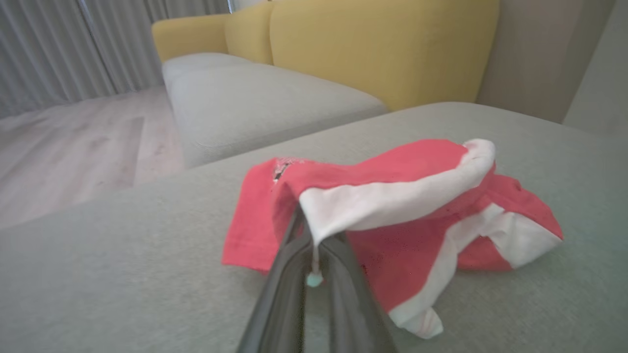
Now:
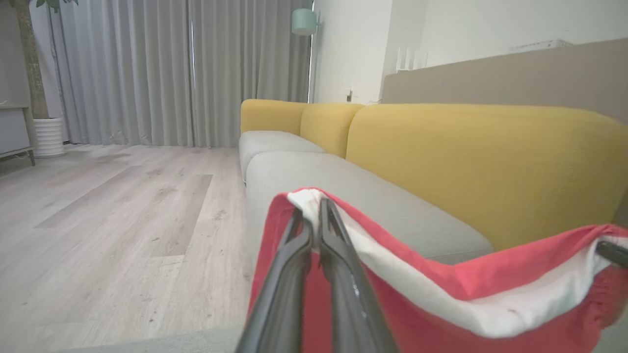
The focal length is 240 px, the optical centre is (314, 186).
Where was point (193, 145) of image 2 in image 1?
[116, 92]
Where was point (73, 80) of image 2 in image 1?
out of view
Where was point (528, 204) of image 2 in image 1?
[406, 58]
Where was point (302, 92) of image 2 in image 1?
[221, 3]
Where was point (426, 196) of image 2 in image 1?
[338, 80]
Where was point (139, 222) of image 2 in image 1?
[79, 174]
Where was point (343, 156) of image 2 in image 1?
[270, 62]
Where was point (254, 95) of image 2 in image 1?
[165, 16]
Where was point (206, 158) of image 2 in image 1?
[134, 102]
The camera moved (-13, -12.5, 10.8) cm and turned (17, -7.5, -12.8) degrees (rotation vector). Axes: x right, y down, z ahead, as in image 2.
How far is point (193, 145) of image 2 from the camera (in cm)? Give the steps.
Match in image 1: (116, 92)
Lens distortion: too large to triangulate
Depth by eye ≈ 330.1 cm
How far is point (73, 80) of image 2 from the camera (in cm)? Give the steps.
Match in image 1: out of view, so can't triangulate
Depth by eye ≈ 269.5 cm
